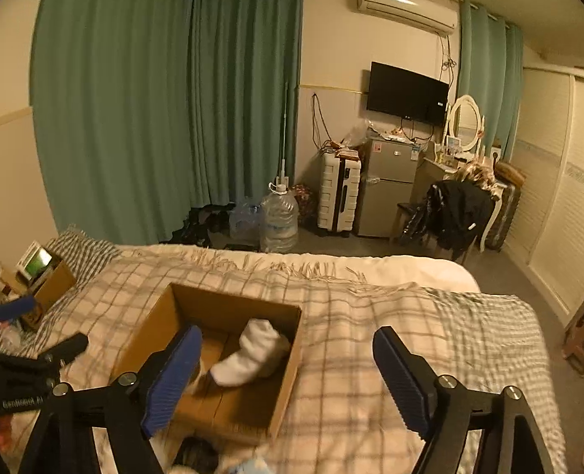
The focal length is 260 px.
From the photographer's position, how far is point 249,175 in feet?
7.428

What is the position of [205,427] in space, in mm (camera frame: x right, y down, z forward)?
(-107, 233, 243)

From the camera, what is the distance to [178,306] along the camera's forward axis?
15.86 inches

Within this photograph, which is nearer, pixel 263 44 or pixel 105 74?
pixel 105 74

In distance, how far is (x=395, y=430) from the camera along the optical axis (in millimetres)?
260

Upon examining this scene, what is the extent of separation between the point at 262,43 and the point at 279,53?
17.1 centimetres

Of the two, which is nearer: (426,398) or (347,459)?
(426,398)

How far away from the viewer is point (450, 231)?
3.850 feet

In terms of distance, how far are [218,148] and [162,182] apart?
0.697m

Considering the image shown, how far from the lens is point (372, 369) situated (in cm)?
33.8

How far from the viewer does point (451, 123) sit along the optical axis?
1.819 metres

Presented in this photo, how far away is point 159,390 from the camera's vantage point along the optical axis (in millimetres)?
73

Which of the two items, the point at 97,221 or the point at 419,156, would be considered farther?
the point at 419,156

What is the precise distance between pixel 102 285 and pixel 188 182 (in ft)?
6.074

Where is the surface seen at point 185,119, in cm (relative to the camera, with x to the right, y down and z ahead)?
(-88.9, -100.4, 190.4)

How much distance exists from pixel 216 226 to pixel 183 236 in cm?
29.3

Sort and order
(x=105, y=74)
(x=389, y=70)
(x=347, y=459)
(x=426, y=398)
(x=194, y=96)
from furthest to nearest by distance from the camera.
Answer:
(x=194, y=96) > (x=389, y=70) > (x=105, y=74) > (x=347, y=459) > (x=426, y=398)

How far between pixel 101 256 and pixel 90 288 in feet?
0.543

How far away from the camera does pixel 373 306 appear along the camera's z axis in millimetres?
475

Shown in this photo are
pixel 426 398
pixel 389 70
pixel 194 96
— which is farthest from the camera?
pixel 194 96

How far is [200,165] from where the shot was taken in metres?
2.162

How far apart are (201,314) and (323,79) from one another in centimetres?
206.3

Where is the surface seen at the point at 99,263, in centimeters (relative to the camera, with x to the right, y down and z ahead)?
(-52.2, 6.1, 56.3)
